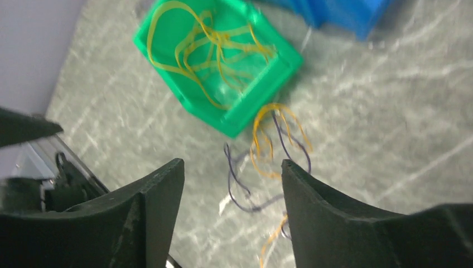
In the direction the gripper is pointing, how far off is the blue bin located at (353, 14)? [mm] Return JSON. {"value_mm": 138}
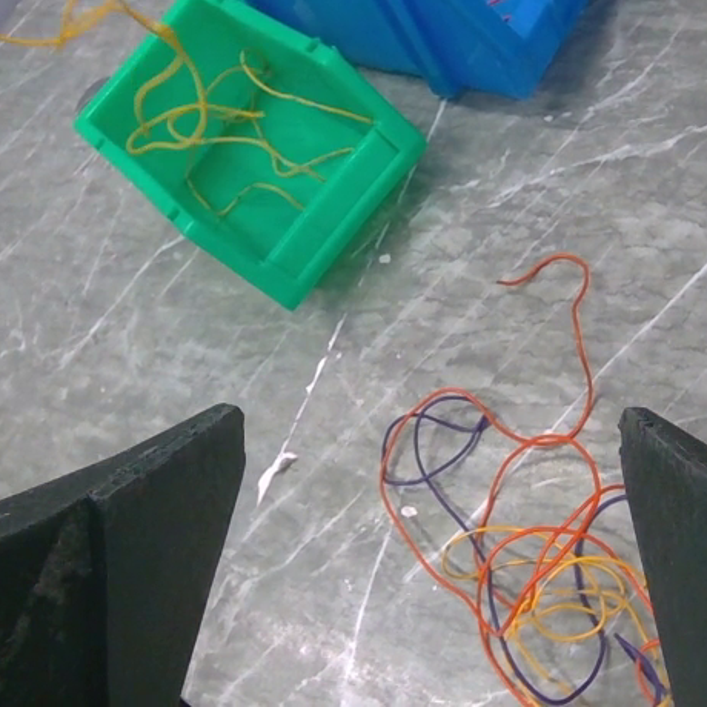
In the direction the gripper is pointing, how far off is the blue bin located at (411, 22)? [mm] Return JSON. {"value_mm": 259}
